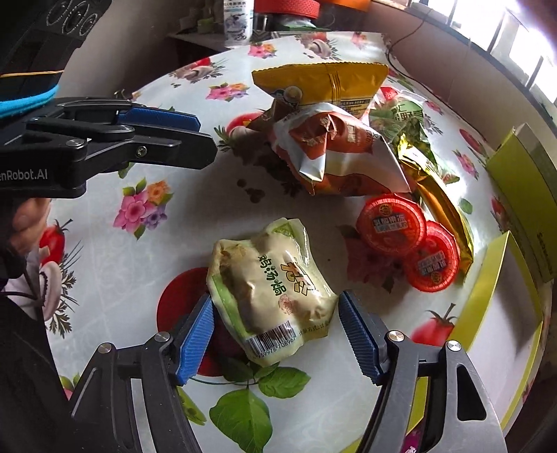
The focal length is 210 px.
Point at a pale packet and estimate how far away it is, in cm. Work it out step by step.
Location: (268, 286)
Endpoints: (220, 315), (318, 268)
Apparent size = sqrt((318 - 220)**2 + (315 - 268)**2) = 109 px
Real size ~ 6.1 cm
Depth = focal length * real size / apparent size = 210 * 6.1 / 109 = 11.8 cm
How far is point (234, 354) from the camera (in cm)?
11.0
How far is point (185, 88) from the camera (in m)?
0.23
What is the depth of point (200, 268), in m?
0.13
